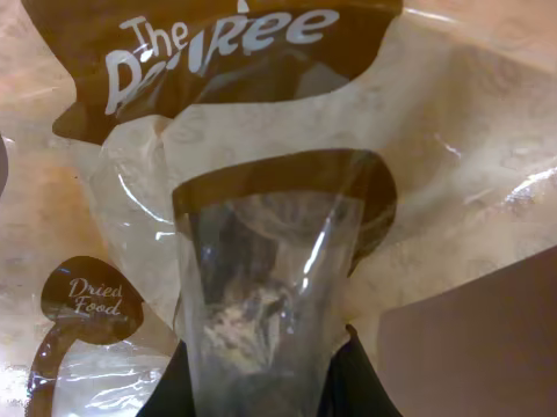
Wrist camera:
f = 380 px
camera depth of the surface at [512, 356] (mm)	246
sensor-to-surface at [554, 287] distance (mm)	259
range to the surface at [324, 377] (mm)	67
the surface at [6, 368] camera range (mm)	202
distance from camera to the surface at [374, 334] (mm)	236
